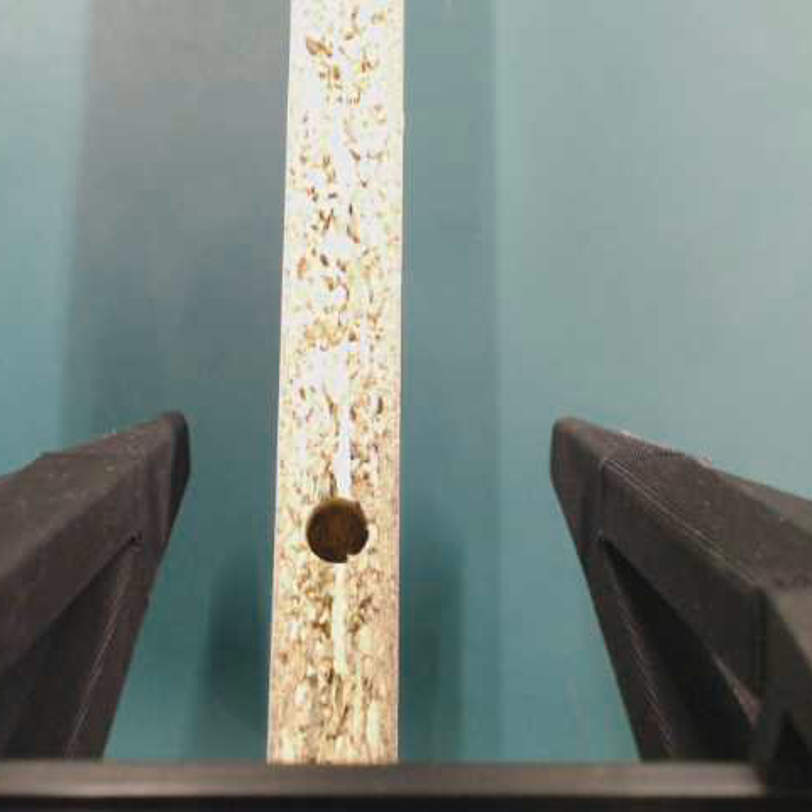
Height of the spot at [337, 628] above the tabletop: 5.2 cm
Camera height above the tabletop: 18.3 cm
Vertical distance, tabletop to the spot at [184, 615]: 0.0 cm
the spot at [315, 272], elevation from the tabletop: 5.0 cm
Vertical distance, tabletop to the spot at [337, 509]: 4.7 cm
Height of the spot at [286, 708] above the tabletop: 5.3 cm
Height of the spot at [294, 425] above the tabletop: 5.1 cm
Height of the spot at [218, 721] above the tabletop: 0.0 cm
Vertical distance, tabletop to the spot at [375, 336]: 5.1 cm
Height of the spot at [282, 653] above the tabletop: 5.2 cm
